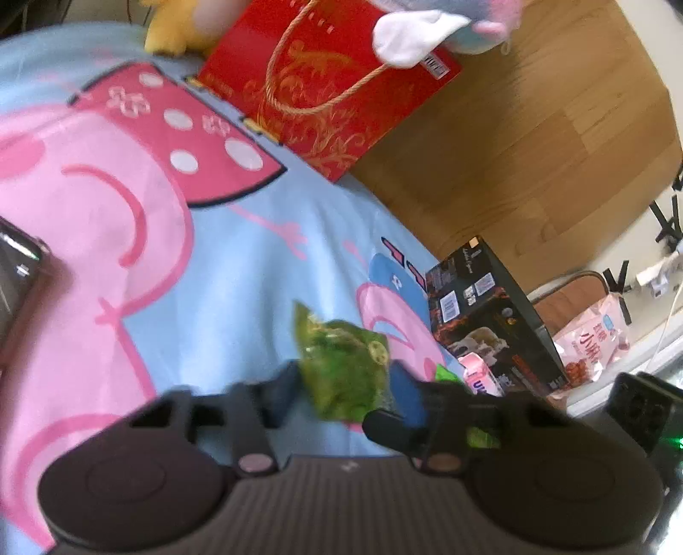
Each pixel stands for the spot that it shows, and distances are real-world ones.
the point at (x=615, y=319) → the point at (x=541, y=175) length - 0.313 meters
further back: the point at (x=302, y=162) or the point at (x=297, y=277) - The point at (x=302, y=162)
distance from camera to the point at (x=154, y=134) - 0.172 meters
which nearer the point at (x=209, y=227) vs the point at (x=509, y=283) - The point at (x=209, y=227)
depth to the point at (x=541, y=175) - 0.388 meters
range the point at (x=209, y=227) to the point at (x=509, y=283) - 0.358 meters
sensor-to-point at (x=615, y=319) distance - 0.440 meters
